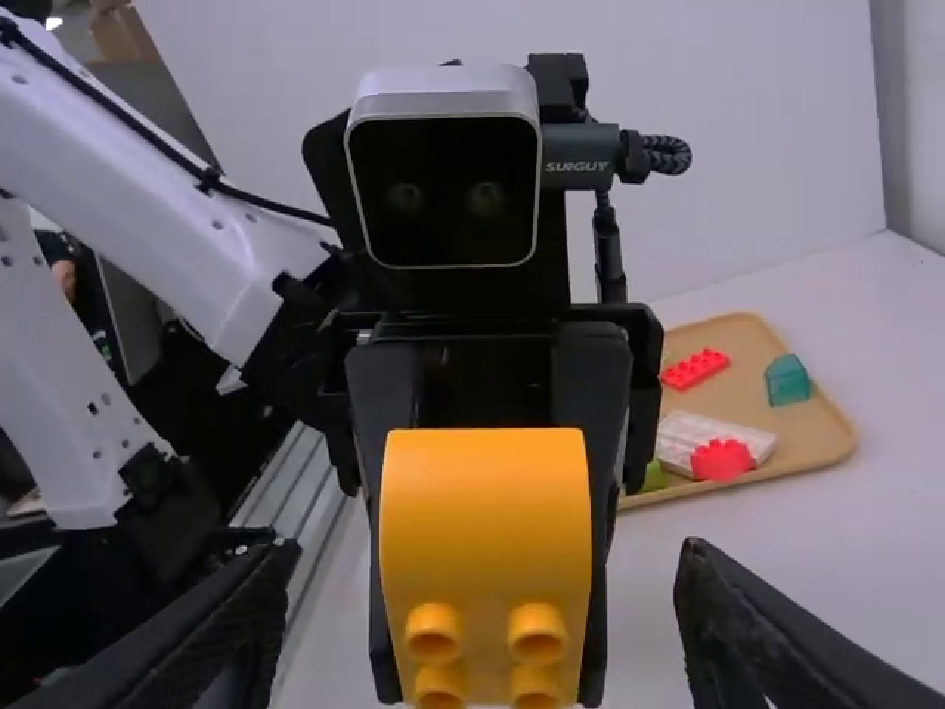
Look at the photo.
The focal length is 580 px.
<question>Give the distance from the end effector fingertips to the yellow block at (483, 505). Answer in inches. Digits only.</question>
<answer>0.7</answer>
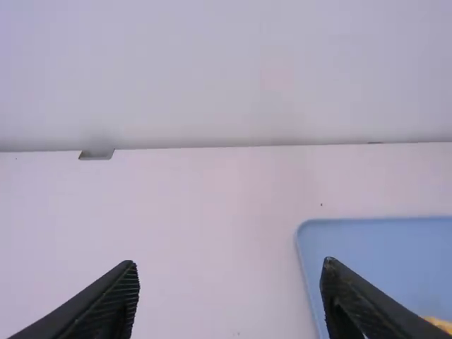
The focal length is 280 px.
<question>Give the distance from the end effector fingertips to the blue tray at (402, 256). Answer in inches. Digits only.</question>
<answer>14.7</answer>
